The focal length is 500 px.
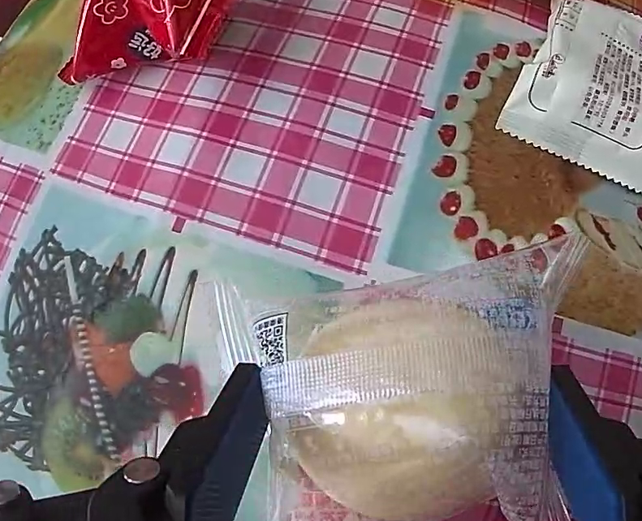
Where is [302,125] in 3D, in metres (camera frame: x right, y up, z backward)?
(-0.007, 0.045, -0.164)

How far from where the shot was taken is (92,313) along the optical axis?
0.151 metres

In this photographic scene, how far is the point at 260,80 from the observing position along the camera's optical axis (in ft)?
0.559

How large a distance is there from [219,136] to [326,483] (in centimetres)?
11.5

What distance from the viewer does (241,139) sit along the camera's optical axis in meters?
0.164

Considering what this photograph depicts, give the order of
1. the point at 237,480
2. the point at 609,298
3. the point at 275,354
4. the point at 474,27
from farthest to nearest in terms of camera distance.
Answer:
the point at 474,27 → the point at 609,298 → the point at 275,354 → the point at 237,480

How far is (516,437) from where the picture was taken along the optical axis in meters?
0.096

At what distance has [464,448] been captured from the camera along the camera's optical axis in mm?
95

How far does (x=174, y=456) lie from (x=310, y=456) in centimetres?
3.5

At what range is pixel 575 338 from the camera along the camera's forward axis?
0.142 metres

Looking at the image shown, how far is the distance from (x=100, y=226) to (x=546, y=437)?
0.149 metres

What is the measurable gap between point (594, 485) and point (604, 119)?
0.130m

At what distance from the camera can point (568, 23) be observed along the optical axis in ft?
0.514

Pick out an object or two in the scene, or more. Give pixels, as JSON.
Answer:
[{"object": "clear-wrapped bun", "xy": [410, 411]}]

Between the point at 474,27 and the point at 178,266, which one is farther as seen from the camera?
the point at 474,27

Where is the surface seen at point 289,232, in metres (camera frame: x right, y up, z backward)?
(-0.010, 0.009, -0.155)

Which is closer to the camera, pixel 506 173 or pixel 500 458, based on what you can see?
pixel 500 458

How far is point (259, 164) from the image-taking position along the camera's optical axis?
0.529 feet
